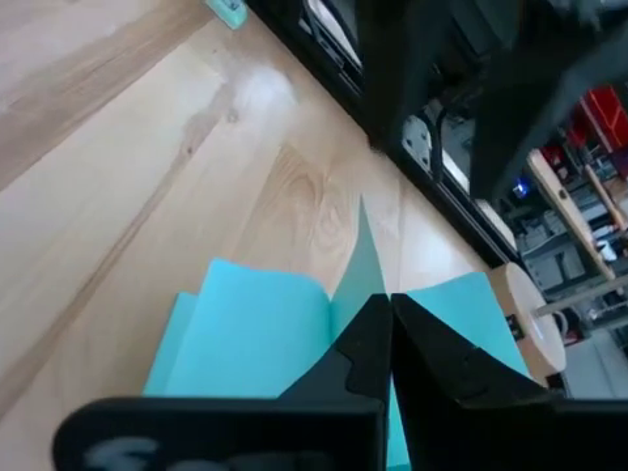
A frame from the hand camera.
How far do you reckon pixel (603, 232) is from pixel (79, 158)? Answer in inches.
133.7 inches
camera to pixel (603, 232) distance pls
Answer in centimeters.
282.3 centimeters
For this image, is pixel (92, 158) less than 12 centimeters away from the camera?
no
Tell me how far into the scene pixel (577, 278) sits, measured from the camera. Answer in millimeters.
3008 millimeters
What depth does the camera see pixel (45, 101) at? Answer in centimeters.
19.5 centimeters
